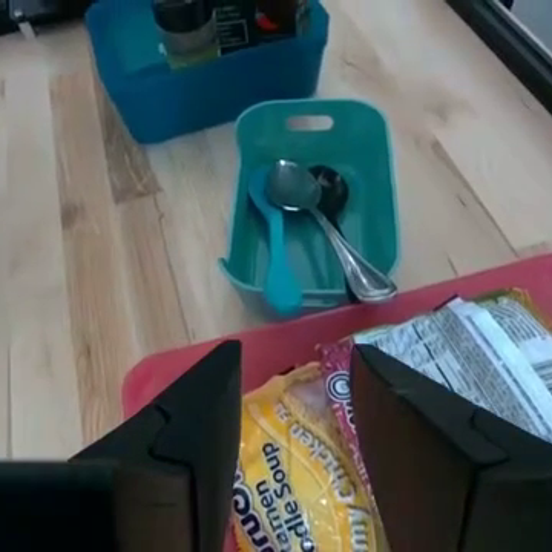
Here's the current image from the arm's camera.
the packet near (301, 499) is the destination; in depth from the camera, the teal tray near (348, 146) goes closer
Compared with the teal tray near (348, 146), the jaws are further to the left in the image.
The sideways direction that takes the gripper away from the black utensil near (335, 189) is left.
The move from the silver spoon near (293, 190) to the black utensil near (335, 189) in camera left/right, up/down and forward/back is 31 millimetres right, 2 millimetres up and 6 millimetres forward.
